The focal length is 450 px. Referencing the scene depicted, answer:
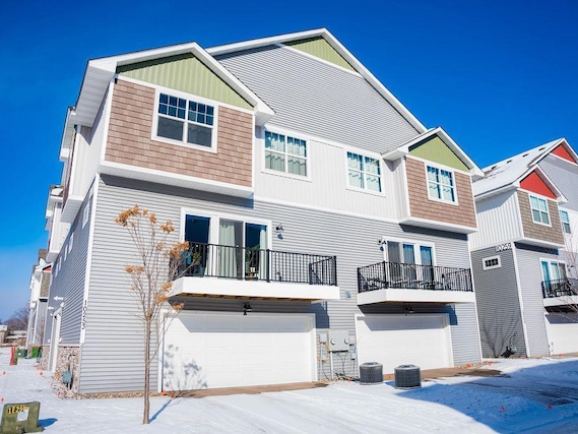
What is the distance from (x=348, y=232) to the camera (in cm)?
1725

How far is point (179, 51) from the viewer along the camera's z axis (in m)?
13.9

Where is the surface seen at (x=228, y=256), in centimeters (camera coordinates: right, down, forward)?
(-186, 121, 1382)

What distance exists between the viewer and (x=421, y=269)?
18779 mm

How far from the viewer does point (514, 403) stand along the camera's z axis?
10.6 metres

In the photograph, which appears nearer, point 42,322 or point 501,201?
point 501,201

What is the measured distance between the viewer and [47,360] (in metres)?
20.4

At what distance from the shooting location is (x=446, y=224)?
1936 cm

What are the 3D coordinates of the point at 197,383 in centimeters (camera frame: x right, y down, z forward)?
(-259, 473, 1286)

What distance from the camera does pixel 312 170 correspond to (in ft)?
56.1

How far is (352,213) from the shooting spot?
17601mm

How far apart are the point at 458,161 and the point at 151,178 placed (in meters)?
14.3

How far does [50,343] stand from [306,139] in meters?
14.3

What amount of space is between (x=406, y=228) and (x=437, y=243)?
186 centimetres

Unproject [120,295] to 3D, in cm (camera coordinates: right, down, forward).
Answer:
(-452, 210, 1219)

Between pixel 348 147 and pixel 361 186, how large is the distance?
5.44 ft

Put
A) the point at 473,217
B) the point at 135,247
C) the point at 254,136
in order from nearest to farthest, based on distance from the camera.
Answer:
the point at 135,247
the point at 254,136
the point at 473,217

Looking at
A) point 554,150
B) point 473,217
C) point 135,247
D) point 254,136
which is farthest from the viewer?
point 554,150

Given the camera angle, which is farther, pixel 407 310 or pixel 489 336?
pixel 489 336

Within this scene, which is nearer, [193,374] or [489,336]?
[193,374]

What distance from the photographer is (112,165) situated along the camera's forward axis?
12234 mm

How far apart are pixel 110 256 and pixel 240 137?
5.38 m

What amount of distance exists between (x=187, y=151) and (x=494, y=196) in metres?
18.1
